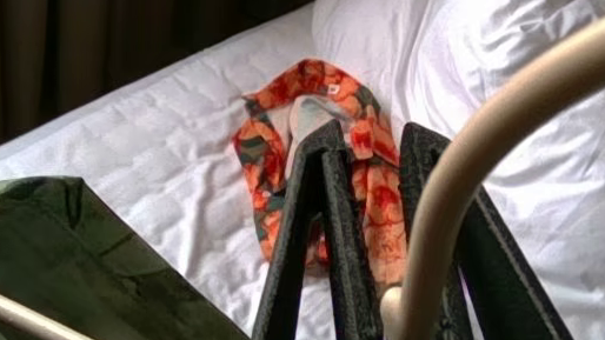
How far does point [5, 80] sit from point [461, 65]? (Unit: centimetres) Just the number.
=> 118.1
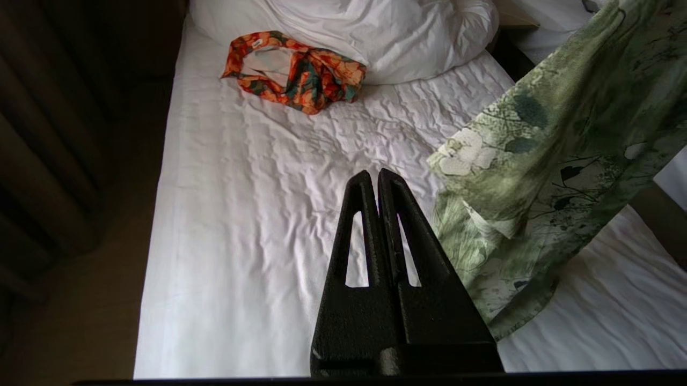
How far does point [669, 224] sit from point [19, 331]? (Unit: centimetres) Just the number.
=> 240.2
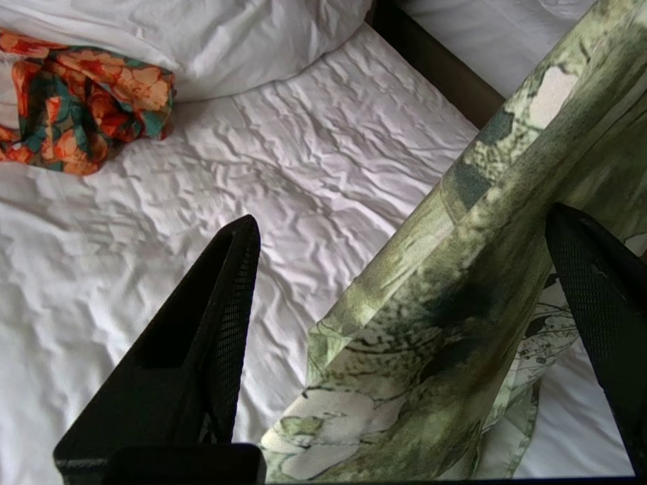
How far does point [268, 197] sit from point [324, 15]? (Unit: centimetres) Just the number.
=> 48.7
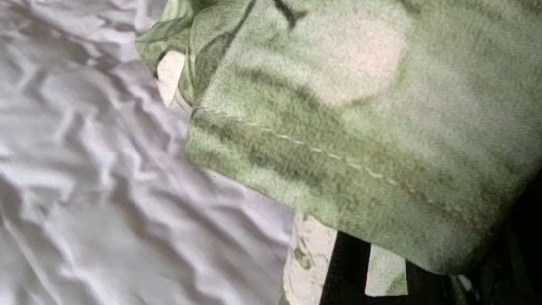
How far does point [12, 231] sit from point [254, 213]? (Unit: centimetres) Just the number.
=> 17.3
